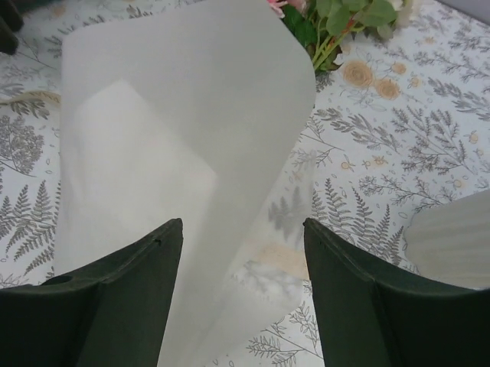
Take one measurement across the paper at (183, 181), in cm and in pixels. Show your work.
Real span ~ 24.0 cm
Endpoints: (61, 177), (310, 187)
Span in pixels = sqrt((310 - 61)**2 + (187 - 177)**2) = 249 px
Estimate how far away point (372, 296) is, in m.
0.070
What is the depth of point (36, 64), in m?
0.352
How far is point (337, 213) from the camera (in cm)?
32.6
